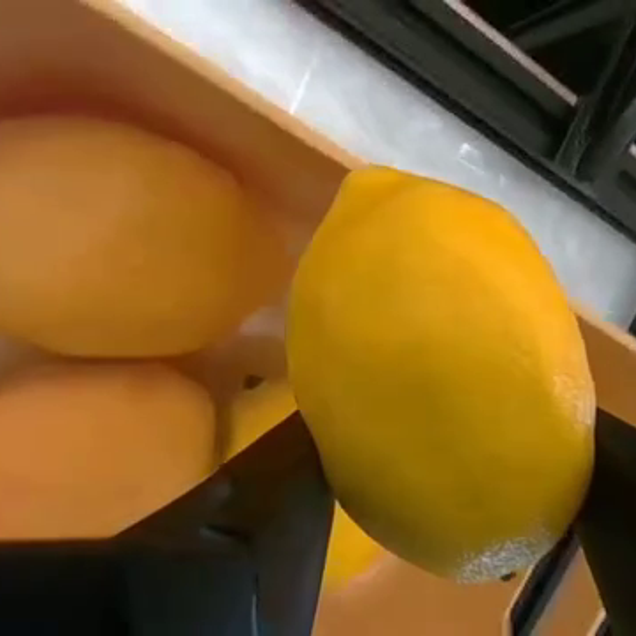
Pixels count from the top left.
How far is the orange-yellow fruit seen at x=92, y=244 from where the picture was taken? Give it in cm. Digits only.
12.6
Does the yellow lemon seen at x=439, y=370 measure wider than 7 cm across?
no
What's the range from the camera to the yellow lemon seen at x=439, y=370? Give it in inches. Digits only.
3.0
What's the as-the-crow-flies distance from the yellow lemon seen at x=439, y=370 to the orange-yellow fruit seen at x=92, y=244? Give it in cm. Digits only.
9.2
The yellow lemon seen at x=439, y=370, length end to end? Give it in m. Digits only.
0.065
